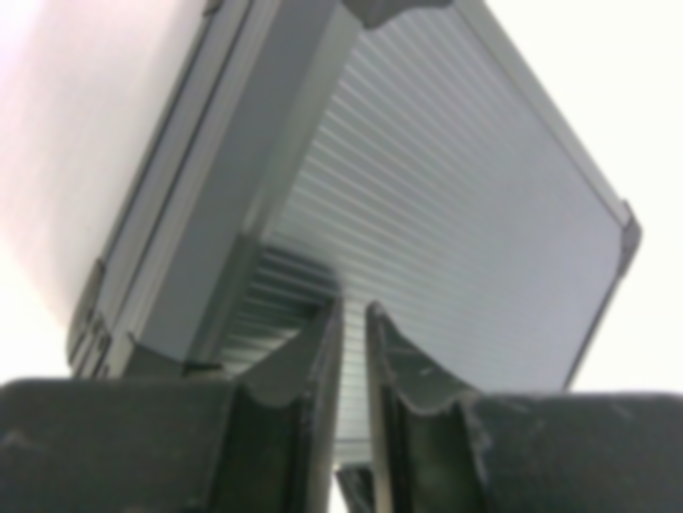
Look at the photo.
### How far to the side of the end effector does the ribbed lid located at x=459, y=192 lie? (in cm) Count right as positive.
4.7

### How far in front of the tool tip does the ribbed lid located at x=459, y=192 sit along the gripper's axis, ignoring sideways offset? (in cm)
5.7

